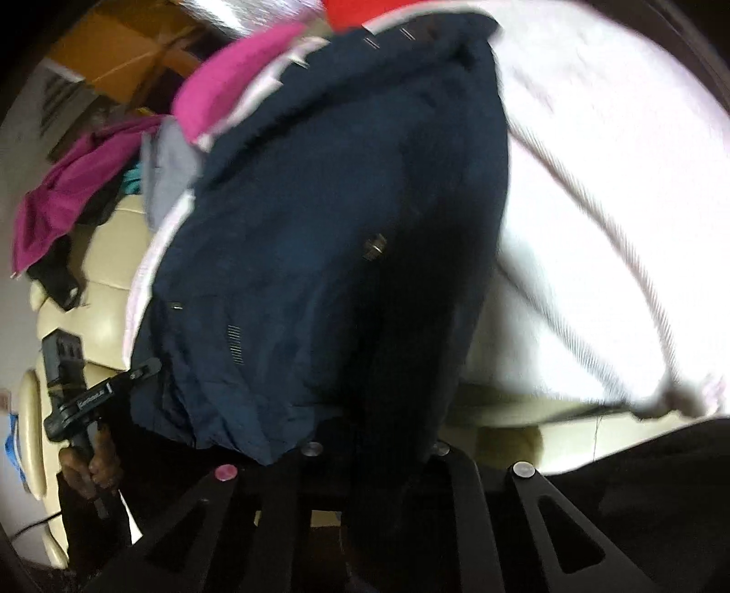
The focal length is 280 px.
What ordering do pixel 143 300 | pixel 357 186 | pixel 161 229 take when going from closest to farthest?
pixel 357 186, pixel 143 300, pixel 161 229

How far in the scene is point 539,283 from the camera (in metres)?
0.110

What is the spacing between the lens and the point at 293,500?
0.202 ft

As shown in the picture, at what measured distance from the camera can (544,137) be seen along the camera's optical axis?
0.397 ft

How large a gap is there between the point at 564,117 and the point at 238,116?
74.2cm

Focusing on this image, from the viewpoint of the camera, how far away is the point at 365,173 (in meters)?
0.169

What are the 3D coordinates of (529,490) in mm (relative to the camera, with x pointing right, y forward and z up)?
(46, 60, -49)

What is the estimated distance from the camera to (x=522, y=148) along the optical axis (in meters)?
0.128

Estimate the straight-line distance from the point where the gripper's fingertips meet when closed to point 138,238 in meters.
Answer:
0.940

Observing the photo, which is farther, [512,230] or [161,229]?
[161,229]

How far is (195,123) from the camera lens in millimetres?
455

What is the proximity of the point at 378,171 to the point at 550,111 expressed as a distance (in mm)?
136

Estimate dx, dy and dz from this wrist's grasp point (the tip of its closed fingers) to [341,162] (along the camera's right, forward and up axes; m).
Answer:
(-0.022, 0.052, 0.151)

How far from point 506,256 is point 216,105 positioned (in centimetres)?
75.1

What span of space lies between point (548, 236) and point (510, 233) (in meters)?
0.020

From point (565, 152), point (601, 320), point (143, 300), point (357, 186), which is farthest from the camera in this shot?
point (143, 300)

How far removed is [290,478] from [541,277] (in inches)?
4.99

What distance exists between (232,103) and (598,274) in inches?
32.87

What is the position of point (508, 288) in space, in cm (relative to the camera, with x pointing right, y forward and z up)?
(6.6, 12.2, 1.5)

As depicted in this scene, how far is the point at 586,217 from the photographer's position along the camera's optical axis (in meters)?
0.102

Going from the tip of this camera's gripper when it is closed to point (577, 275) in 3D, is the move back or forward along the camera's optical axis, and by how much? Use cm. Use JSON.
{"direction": "back", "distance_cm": 2.9}

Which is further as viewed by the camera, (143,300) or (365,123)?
(143,300)

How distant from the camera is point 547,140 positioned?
0.394ft

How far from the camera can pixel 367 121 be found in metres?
0.177

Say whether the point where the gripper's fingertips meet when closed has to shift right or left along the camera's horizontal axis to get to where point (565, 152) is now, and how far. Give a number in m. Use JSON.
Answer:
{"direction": "right", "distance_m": 0.114}

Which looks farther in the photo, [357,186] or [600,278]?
[357,186]

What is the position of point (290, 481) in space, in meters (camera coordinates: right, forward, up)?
(-0.023, 0.069, -0.046)
